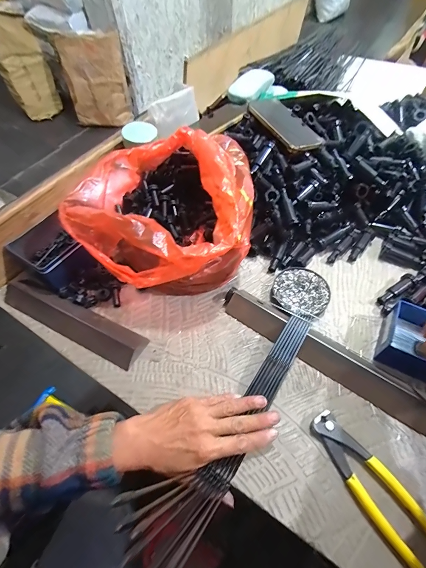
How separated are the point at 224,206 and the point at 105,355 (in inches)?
10.38

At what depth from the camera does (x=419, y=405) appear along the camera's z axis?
0.324 metres

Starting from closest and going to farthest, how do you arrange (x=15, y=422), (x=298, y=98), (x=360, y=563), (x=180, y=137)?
(x=360, y=563), (x=15, y=422), (x=180, y=137), (x=298, y=98)

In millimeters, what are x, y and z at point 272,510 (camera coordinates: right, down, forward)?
(61, 232, 289)

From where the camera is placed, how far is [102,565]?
16.65 inches

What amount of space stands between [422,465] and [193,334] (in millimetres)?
303

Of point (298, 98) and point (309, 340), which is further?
point (298, 98)

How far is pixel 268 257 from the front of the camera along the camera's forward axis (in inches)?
18.91

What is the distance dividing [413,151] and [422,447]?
0.503 meters

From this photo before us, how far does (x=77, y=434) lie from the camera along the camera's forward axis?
0.292 metres

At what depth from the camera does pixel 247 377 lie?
1.207 feet

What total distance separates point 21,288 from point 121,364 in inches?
8.10

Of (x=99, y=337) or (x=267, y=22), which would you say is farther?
(x=267, y=22)

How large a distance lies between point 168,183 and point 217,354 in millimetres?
313

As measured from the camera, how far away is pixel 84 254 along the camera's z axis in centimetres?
44.8

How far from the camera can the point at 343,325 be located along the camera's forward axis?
0.409 m

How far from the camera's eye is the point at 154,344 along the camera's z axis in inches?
15.66

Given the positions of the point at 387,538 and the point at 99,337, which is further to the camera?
the point at 99,337

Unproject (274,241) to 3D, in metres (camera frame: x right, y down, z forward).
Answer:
(0.104, -0.073, 0.479)

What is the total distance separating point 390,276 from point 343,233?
10.2 centimetres

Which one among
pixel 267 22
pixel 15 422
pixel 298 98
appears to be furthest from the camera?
pixel 267 22

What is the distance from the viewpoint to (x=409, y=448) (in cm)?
31.8

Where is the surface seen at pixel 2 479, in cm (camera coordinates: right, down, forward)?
(-19.9, 18.5, 26.7)
